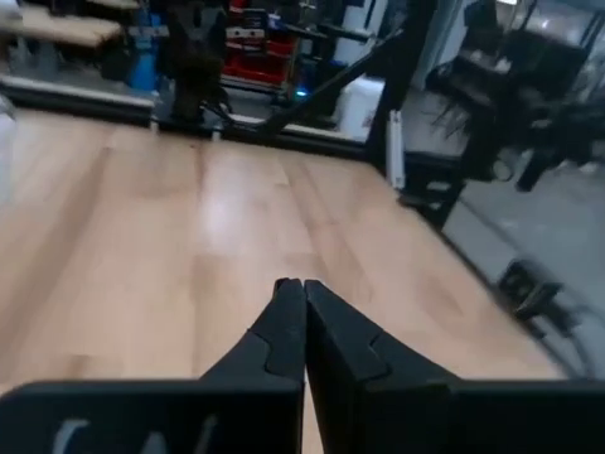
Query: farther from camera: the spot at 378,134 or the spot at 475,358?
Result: The spot at 378,134.
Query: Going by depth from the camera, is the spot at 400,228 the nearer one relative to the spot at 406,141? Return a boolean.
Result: true
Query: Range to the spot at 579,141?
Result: Its depth is about 70.3 centimetres.
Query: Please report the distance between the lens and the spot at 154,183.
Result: Roughly 50.6 centimetres.
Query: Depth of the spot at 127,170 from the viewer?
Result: Roughly 52.0 centimetres.
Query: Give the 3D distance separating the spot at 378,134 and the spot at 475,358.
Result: My estimate is 52.3 centimetres.
